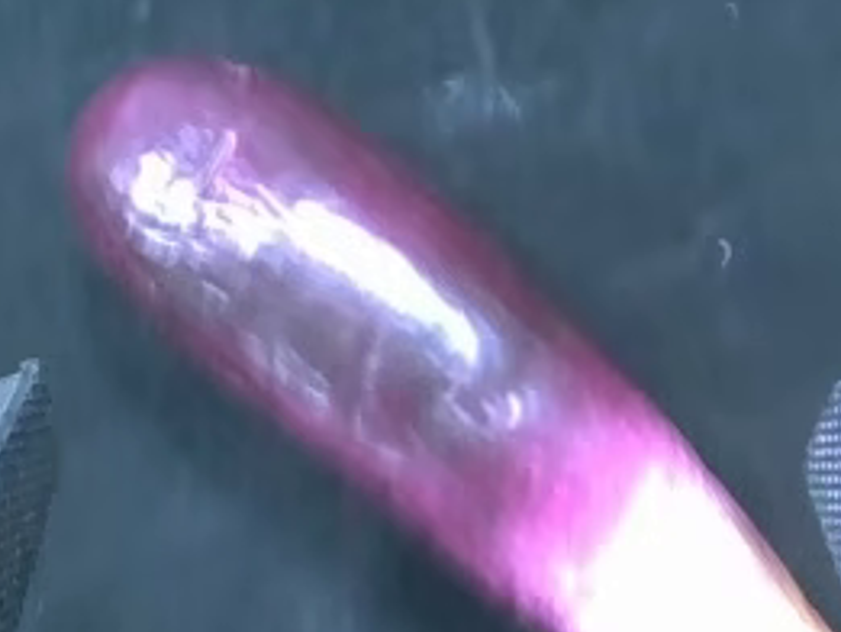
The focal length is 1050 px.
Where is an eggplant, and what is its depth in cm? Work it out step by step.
Position in the image: (349, 307)
Opposite edges: (460, 571), (622, 378)
Apparent size = √((622 - 460)² + (571 - 378)²) = 252 px
Real size ≈ 3.5 cm
Depth = focal length × real size / apparent size = 1050 × 3.5 / 252 = 14.6 cm
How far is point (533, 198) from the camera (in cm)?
17.7
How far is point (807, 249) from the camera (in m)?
0.169
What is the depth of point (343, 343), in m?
0.145
